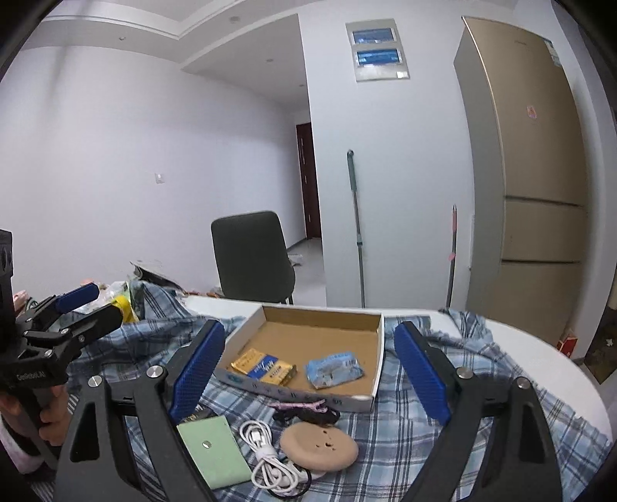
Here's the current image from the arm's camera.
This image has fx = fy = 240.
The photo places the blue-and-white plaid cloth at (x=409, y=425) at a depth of 8 inches.
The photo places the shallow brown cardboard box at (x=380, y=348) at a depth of 12 inches.
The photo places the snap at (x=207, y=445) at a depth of 7 inches.
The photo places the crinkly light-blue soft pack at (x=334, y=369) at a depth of 12 inches.
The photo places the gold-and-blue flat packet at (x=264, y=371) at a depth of 13 inches.
